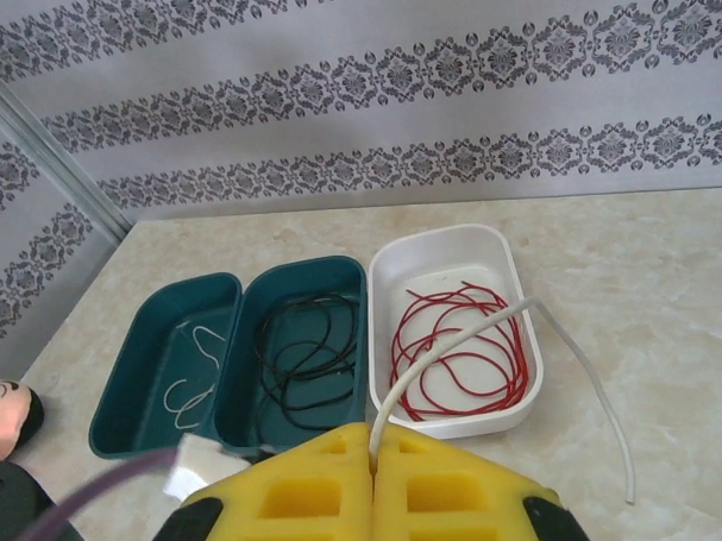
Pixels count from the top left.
[request] Is pixel x=560, y=11 located more distant from the camera compared to pixel x=42, y=448?
[reply] No
[request] Check whether the distance from the camera to pixel x=521, y=194 is below 100 cm.
[reply] Yes
[request] What depth does the camera see pixel x=69, y=398 at?
[reply] Pixel x=69, y=398 sits about 66.4 cm away.
[request] Camera-to-pixel x=56, y=80 range?
[reply] Maybe 69.5 cm.
[request] Work out how far pixel x=560, y=11 is from pixel x=56, y=80.
[reply] Close to 69.5 cm.
[request] distance camera pixel x=278, y=315
[reply] 63.5 cm or so.
